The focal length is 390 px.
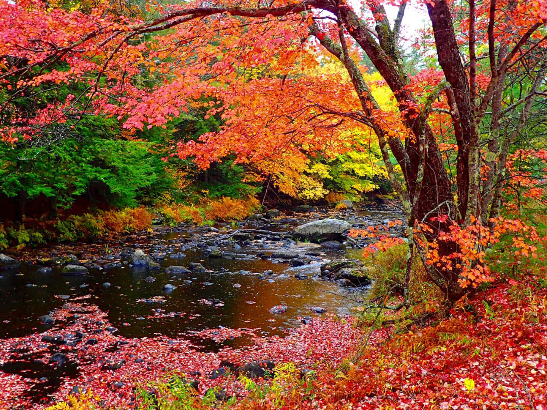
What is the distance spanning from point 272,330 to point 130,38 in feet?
20.3

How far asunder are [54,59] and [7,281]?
26.2ft

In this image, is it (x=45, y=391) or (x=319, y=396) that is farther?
(x=45, y=391)

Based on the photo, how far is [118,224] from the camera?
18302 mm

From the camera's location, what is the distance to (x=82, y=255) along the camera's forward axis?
46.2 ft

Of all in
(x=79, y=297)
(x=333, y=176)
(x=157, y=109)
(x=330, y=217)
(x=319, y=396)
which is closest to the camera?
(x=319, y=396)

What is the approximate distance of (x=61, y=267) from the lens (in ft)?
41.1

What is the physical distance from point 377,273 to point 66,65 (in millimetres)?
13756

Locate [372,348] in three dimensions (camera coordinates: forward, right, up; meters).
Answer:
(6.08, 1.50, -2.19)

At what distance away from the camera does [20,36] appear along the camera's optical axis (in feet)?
18.6

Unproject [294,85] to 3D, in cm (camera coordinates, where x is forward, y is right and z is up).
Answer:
(783, 41, 238)

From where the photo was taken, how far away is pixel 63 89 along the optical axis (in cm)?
1493

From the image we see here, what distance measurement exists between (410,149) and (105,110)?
6.42 m

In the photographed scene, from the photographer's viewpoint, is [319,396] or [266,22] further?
[266,22]

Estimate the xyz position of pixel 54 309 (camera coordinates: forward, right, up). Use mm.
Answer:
(8891, -5147, -2455)

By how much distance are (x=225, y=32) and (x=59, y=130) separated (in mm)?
9010

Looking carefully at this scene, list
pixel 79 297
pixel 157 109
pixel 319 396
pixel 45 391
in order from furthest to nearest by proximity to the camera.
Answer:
pixel 79 297
pixel 157 109
pixel 45 391
pixel 319 396

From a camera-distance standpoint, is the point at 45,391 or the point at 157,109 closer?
the point at 45,391

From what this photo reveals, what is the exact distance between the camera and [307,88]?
7661mm

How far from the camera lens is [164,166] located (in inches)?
864

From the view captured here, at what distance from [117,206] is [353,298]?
526 inches

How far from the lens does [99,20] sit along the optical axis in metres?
5.88

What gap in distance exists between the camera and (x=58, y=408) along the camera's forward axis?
14.9 ft
